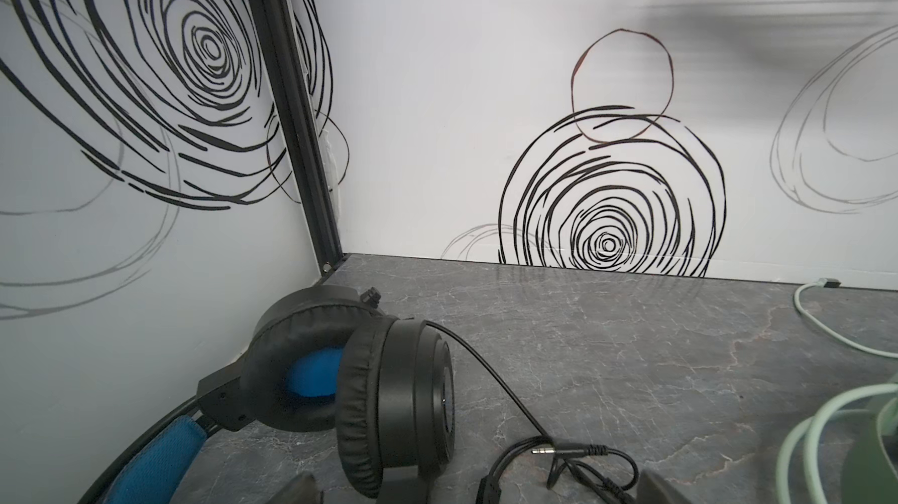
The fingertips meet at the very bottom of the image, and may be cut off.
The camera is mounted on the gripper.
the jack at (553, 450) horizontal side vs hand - right
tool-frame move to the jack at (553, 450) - 0.056 m right, 0.118 m down and 0.110 m forward
